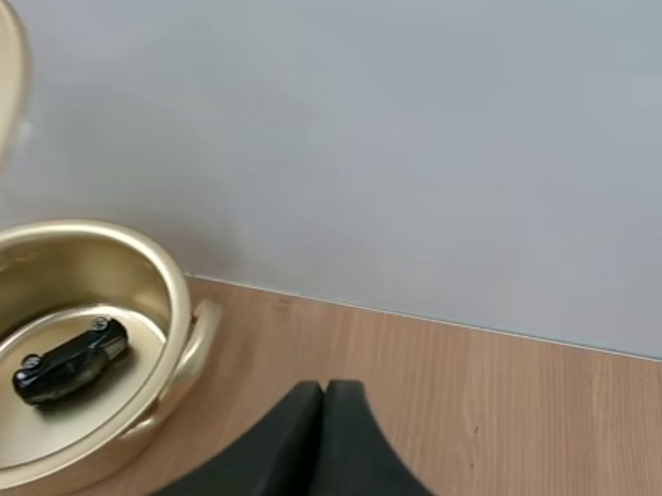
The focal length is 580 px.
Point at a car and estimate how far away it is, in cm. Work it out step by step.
Location: (67, 363)
Opposite edges: (60, 343), (85, 386)
Span in the image = sqrt((85 - 60)^2 + (386 - 343)^2) = 50 px
Physical span ≈ 3.0 cm
Distance from the camera = focal length * physical span / span in the image = 580 * 3.0 / 50 = 34.8 cm
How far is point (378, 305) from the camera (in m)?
0.41
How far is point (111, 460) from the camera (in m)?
0.30
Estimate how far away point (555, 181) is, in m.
0.29
